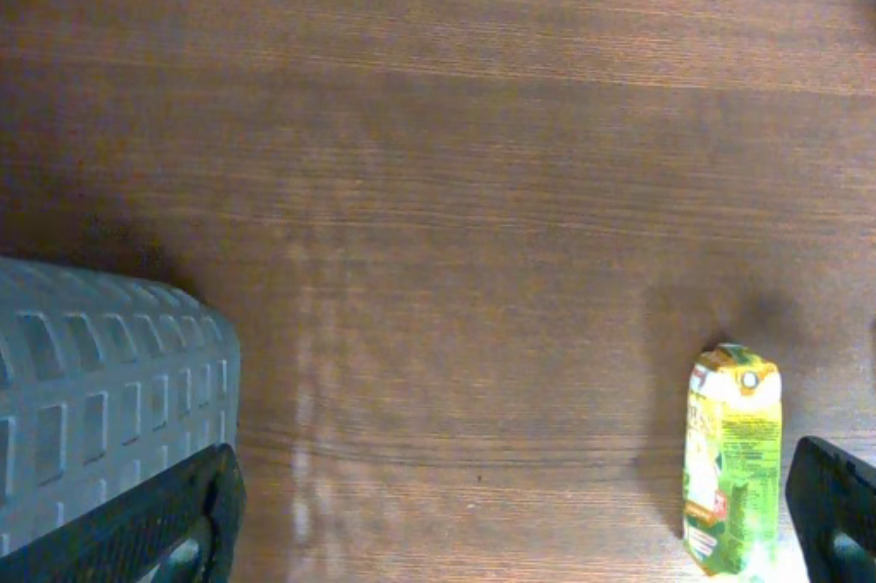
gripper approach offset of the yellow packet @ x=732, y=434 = 18.0 centimetres
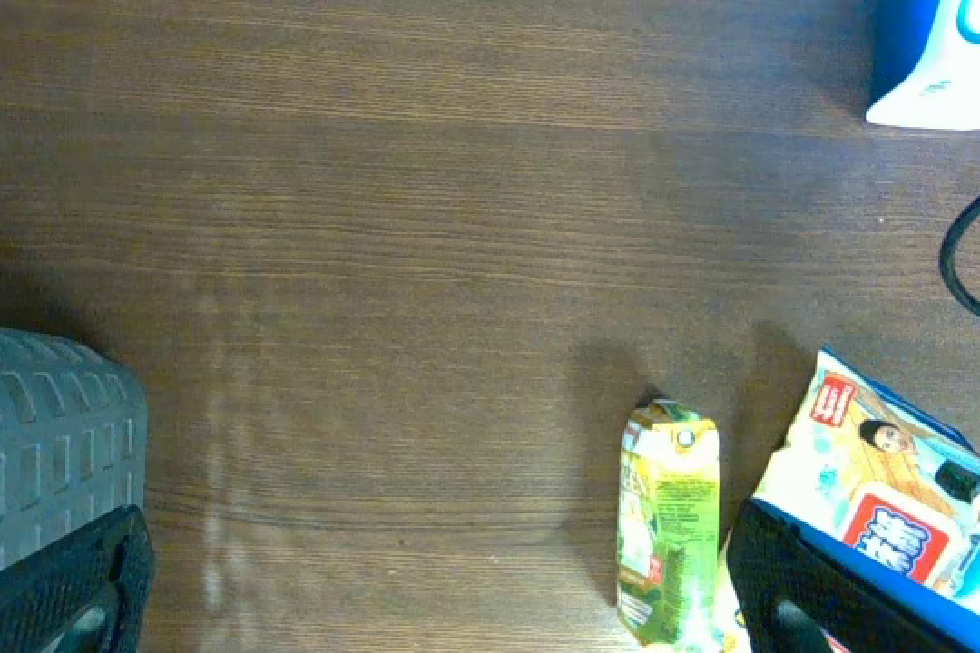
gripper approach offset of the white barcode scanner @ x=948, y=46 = 29.6 centimetres
